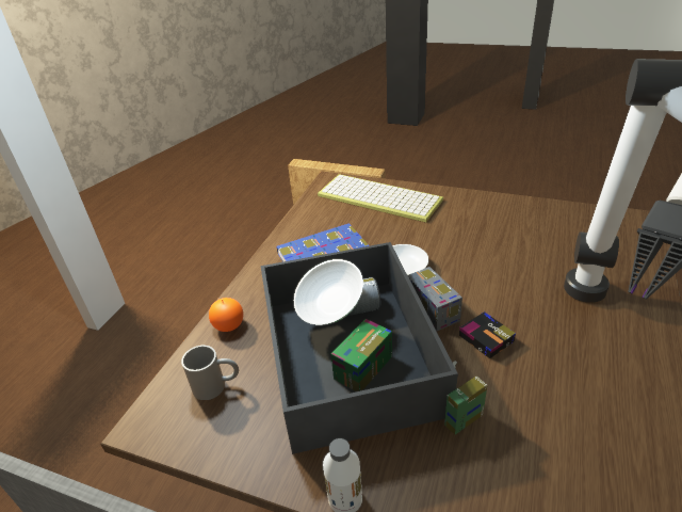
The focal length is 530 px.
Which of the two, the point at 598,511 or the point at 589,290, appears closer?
the point at 598,511

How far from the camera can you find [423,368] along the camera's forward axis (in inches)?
41.76

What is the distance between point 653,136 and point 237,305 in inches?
33.74

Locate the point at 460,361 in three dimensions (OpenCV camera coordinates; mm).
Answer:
(244, 213, 1074)

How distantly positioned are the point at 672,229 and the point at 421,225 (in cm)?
75.7

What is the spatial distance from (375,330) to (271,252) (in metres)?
0.473

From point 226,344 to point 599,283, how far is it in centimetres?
83.8

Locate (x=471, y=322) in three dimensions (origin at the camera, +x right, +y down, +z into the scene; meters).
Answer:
(0.277, 0.141, 1.122)

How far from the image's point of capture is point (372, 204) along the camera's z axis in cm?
154.8

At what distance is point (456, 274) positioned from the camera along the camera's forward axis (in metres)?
1.291

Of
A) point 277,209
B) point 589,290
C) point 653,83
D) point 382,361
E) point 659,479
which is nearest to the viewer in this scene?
point 653,83

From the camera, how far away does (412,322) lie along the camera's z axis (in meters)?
1.109

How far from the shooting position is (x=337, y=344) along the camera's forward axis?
1130 mm

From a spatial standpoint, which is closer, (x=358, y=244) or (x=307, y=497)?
(x=307, y=497)

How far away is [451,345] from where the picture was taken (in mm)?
1110

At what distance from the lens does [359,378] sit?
3.269ft

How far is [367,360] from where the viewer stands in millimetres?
996
